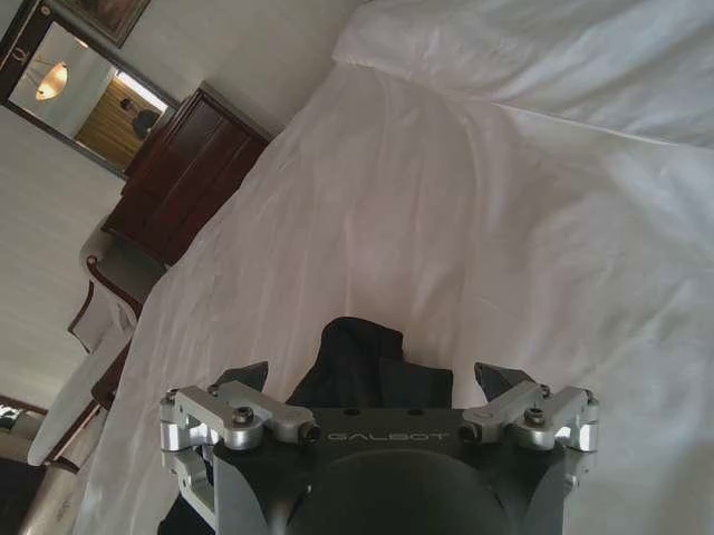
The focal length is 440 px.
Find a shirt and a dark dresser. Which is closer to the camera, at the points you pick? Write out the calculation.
Shirt: pixel (374, 361), depth ≈ 46.1 cm
Dark dresser: pixel (191, 167), depth ≈ 287.5 cm
Comparison: 46.1 < 287.5
Closer to the camera: shirt
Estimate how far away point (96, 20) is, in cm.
274.9
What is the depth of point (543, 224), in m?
0.378
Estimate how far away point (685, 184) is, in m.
0.334
